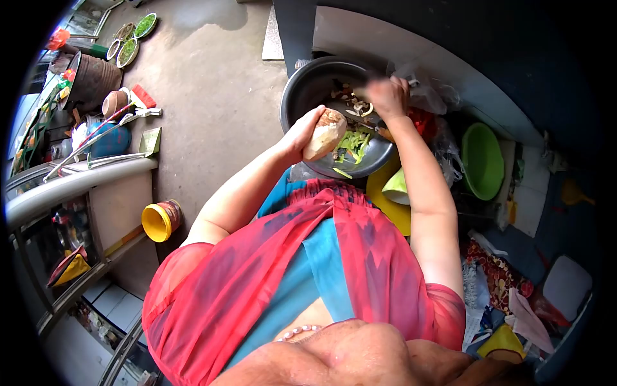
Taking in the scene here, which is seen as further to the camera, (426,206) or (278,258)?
(426,206)

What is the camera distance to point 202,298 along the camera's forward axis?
0.509ft

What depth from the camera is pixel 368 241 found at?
240 mm

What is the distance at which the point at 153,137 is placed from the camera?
1296 millimetres

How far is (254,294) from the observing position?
0.174m

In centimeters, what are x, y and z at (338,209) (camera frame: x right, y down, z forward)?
(4.2, 1.9, 29.5)

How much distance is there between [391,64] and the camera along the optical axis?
1.679 feet

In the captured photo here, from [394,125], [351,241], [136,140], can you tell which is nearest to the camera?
[351,241]

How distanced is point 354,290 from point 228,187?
0.275m

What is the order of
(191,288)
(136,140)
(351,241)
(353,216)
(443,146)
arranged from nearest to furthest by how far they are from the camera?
1. (191,288)
2. (351,241)
3. (353,216)
4. (443,146)
5. (136,140)

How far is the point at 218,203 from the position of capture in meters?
0.330

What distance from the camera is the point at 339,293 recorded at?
0.199m

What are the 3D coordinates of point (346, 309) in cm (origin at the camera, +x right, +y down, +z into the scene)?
(3.8, 11.9, 18.4)

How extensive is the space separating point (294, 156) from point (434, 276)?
0.307 meters

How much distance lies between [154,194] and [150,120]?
2.334ft

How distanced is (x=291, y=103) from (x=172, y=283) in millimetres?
530

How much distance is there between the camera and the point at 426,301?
0.171 m

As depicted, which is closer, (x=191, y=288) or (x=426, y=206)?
(x=191, y=288)

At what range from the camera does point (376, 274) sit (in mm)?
209

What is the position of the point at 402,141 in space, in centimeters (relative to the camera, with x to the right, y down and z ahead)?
(18.4, -11.1, 35.3)

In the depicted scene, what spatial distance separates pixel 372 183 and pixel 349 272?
518 mm

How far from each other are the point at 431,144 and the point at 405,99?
1.227 feet

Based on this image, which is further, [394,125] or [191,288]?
[394,125]
